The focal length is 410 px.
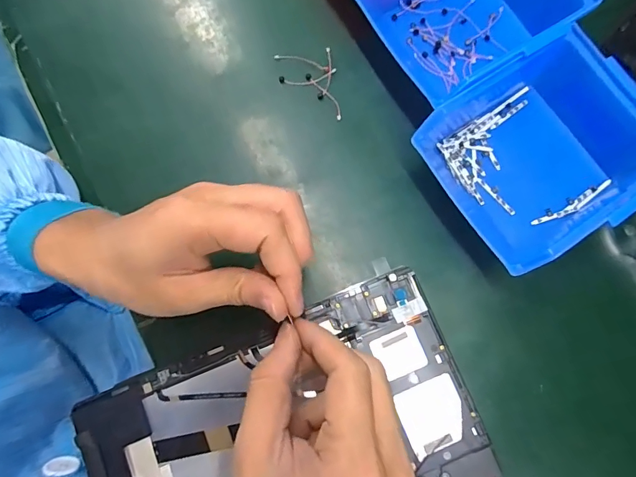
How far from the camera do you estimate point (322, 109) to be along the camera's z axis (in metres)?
0.341

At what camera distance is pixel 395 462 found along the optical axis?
6.76 inches

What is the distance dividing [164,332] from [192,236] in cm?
13.9

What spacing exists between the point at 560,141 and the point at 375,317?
21.3 centimetres

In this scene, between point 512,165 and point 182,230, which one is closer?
point 182,230

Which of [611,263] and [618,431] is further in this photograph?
[618,431]

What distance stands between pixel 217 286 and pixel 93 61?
9.76 inches

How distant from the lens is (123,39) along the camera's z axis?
35.3 cm

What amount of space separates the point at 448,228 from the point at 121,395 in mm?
259

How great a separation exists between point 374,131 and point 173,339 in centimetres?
22.3

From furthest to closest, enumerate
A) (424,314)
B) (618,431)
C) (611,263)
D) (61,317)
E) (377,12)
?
(618,431), (61,317), (377,12), (611,263), (424,314)

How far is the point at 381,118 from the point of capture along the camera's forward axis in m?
0.338

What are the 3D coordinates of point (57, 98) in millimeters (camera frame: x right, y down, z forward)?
(-203, -110, 338)

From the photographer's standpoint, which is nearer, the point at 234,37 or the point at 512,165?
the point at 512,165

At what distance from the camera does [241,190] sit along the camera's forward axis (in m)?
0.222

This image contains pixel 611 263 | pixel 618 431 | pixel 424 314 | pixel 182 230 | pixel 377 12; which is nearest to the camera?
pixel 182 230

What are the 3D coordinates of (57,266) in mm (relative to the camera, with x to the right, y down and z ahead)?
(-142, 15, 234)

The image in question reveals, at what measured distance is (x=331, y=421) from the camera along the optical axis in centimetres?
17.2

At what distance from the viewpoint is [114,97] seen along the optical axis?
34.1 centimetres

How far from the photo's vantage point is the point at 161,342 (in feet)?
1.010

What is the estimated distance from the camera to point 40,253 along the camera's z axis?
238 mm

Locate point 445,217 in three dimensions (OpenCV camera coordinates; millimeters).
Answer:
(100, -17, 319)

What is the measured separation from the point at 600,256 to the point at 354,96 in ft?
0.759
